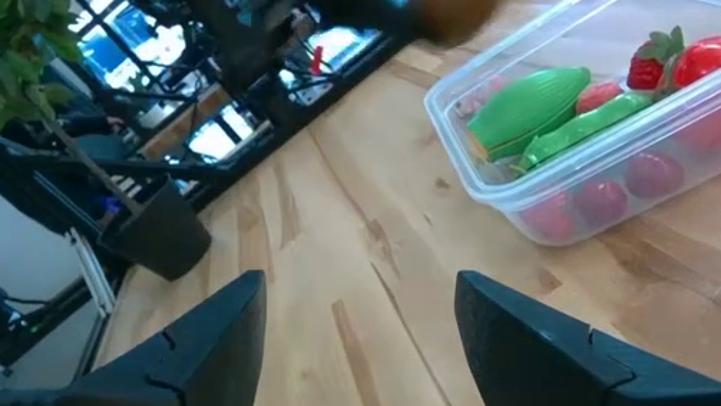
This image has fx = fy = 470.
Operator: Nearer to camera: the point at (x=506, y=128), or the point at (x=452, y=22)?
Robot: The point at (x=452, y=22).
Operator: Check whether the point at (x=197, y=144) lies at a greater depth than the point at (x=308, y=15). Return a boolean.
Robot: True
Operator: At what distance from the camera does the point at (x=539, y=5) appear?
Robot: 53.7 cm.
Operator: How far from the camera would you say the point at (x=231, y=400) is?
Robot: 7.5 cm.
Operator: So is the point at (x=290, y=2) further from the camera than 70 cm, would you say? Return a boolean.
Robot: False
